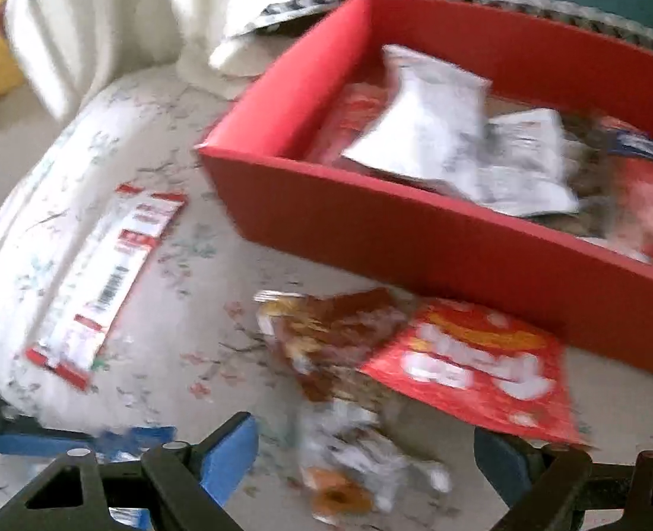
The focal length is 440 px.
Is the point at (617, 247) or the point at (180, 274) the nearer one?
point at (617, 247)

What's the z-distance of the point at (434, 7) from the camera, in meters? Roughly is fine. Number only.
0.25

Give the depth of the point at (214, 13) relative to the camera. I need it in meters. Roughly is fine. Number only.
0.27

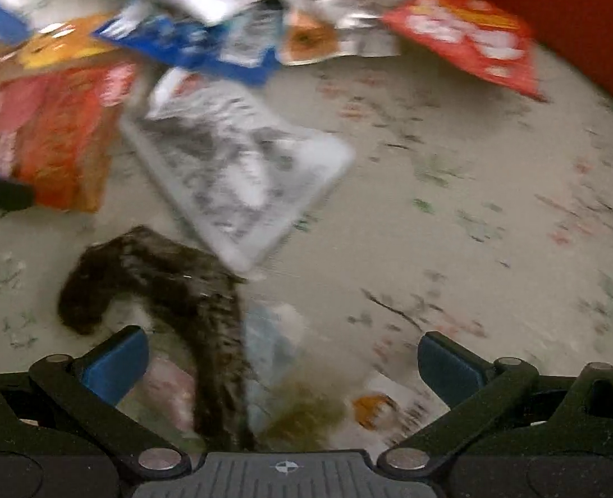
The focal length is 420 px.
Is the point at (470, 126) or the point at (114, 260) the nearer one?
point at (114, 260)

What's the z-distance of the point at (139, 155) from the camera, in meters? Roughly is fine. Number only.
0.15

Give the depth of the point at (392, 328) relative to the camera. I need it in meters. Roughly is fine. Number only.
0.14

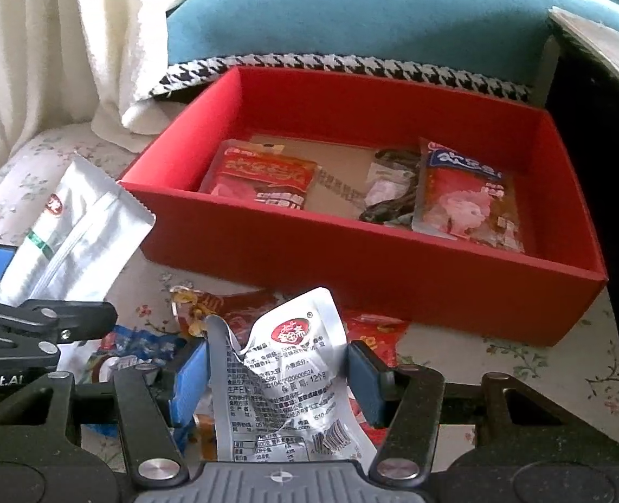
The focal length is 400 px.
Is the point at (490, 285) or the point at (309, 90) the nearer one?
point at (490, 285)

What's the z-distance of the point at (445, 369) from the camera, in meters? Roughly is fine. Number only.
0.22

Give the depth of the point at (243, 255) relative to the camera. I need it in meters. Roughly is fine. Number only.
0.23

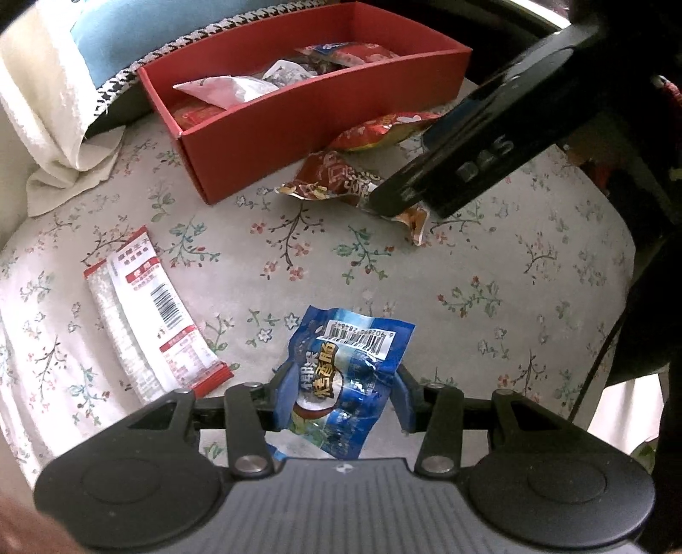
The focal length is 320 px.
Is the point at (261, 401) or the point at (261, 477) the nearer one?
point at (261, 477)

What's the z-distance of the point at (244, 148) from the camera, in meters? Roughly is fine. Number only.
0.19

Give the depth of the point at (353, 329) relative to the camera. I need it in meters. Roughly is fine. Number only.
0.15

